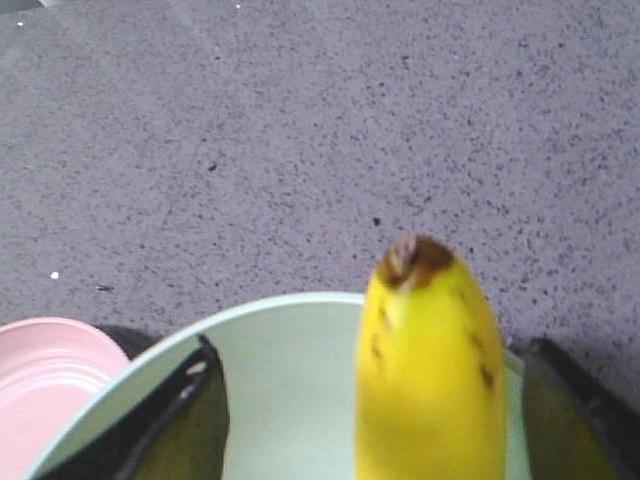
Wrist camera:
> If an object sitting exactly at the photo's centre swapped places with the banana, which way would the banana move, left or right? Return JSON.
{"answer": "left"}
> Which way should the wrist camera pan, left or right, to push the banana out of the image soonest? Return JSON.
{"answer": "left"}
